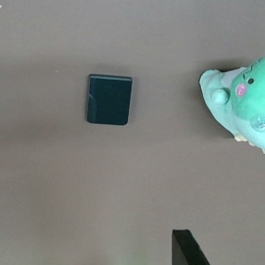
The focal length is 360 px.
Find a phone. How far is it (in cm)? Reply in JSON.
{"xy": [109, 99], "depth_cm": 60.5}
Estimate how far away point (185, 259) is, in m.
0.13
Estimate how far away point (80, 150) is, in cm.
64.4
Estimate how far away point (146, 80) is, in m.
0.61
